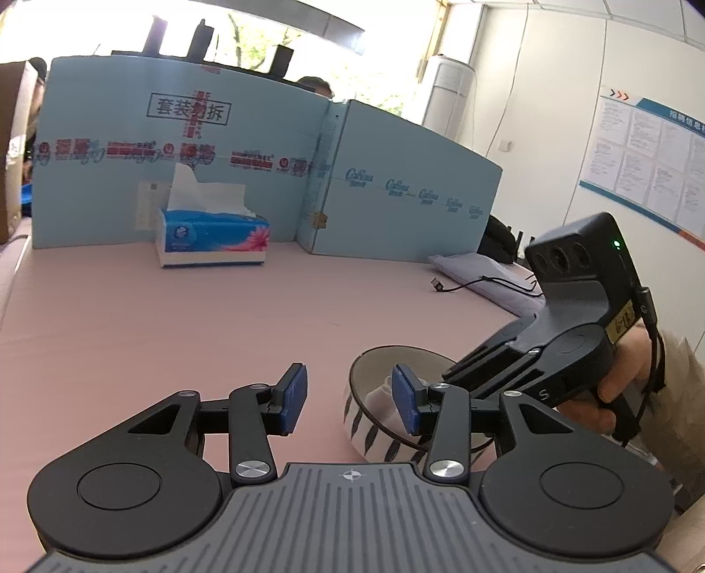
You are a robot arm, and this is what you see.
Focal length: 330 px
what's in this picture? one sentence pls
A gripper's view of a pinkish table with a pack of tissues, a small striped bin and a second black device held by a hand, with light blue cardboard panels behind.
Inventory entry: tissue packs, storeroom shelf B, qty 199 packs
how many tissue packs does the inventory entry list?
It lists 199 packs.
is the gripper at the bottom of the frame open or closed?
It's open, with a gap between its two fingers.
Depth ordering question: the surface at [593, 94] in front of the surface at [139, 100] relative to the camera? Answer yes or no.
no
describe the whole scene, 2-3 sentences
A pinkish tabletop has a blue tissue pack near the back and a small round bin with a black-and-white striped side closer to the camera, with white material inside it. On the right, a hand holds a black handheld device with a green light over the bin. Light blue cardboard panels stand along the back, with bright windows behind them and a notice board on the right wall.
